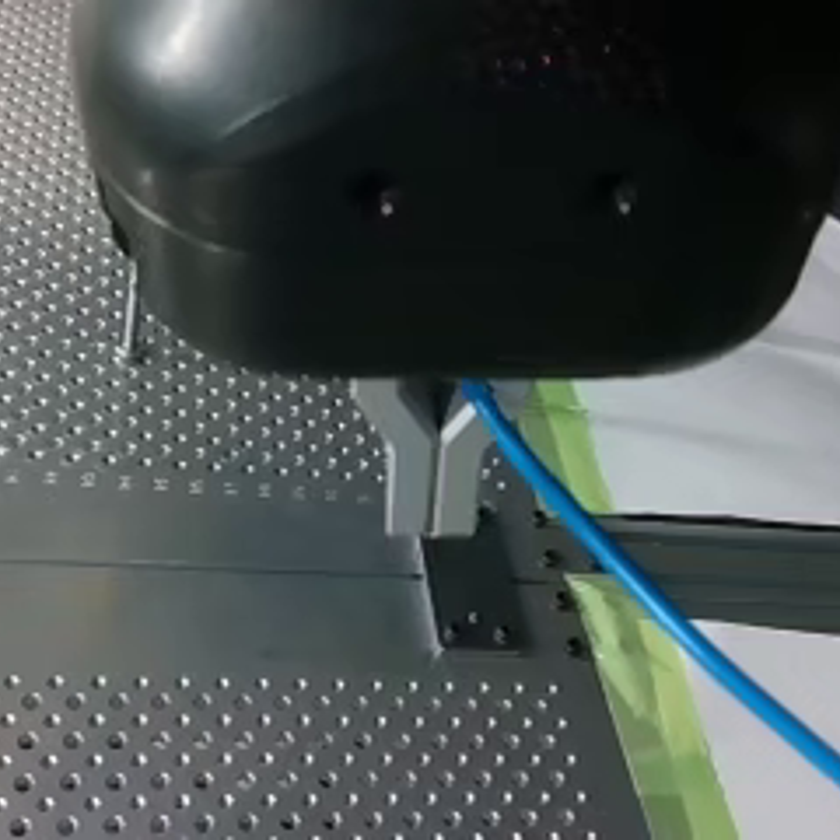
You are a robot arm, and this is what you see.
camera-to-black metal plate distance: 0.603 m
